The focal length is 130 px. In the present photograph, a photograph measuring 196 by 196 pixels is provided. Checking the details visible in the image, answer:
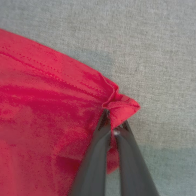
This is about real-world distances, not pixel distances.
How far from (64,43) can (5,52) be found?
0.042m

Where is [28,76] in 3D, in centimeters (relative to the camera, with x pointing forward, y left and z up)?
(9.9, 5.0, 1.6)

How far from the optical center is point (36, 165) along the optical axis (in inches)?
3.89

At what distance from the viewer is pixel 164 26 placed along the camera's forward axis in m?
0.094

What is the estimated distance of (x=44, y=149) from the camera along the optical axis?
10.1 centimetres

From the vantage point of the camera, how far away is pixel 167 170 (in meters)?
0.098

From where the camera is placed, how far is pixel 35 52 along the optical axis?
9.9cm

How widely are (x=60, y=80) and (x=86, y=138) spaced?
0.046 m

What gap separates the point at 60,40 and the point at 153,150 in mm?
108

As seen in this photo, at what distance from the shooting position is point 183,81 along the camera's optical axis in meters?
0.095

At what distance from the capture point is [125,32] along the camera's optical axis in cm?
9.6

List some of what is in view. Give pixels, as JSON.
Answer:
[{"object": "garment", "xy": [121, 106]}]

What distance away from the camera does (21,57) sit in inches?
3.87

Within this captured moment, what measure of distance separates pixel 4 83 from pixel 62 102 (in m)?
0.044

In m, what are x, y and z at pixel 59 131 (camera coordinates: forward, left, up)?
(0.101, 0.028, -0.025)
